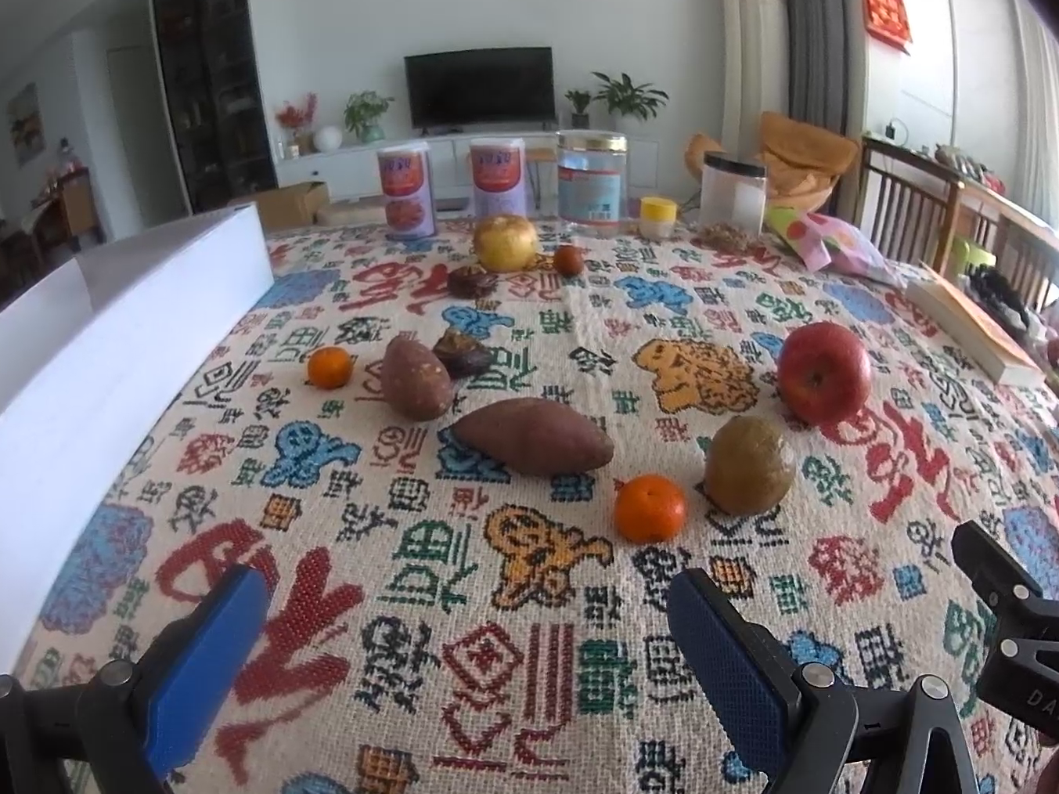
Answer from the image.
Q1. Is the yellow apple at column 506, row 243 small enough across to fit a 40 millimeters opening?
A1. no

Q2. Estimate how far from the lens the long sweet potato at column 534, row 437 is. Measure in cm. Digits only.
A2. 23

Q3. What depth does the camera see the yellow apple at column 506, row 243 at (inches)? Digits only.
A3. 17

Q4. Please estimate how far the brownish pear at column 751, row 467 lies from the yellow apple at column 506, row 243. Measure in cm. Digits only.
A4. 32

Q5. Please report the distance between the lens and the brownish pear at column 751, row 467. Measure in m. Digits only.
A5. 0.19

